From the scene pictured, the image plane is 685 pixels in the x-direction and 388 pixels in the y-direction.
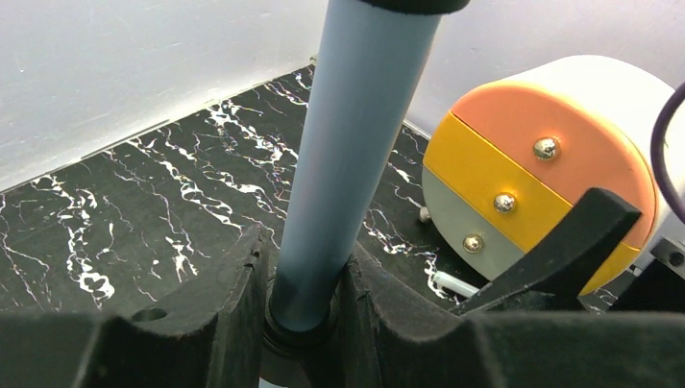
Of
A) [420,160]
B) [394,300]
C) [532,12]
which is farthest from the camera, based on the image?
[420,160]

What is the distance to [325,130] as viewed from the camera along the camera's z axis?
3.28 inches

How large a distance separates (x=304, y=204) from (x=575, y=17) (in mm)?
604

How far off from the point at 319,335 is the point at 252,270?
0.037 metres

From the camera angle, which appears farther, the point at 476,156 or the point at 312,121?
the point at 476,156

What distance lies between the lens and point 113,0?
0.465 meters

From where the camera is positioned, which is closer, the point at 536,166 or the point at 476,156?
the point at 536,166

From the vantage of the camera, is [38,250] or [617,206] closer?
[617,206]

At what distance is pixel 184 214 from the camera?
1.653ft

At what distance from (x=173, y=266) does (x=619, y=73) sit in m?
0.520

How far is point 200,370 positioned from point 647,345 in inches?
1.82

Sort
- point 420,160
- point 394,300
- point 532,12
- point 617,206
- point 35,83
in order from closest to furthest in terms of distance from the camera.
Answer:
point 394,300 → point 617,206 → point 35,83 → point 532,12 → point 420,160

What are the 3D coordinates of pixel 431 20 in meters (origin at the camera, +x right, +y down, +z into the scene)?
(0.015, -0.029, 0.070)

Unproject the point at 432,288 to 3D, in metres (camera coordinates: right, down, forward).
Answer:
(0.109, 0.115, 0.519)

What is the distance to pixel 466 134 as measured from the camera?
0.461 metres

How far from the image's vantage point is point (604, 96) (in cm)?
39.5

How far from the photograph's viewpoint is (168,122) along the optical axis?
0.607 meters

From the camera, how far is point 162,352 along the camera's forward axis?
0.044 m

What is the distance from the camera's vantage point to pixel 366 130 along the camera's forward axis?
0.082 meters

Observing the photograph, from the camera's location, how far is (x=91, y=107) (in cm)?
51.4

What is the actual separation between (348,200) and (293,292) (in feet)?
0.119

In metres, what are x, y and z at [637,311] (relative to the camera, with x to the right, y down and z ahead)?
(0.134, 0.054, 0.201)

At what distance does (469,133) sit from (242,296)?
416 millimetres
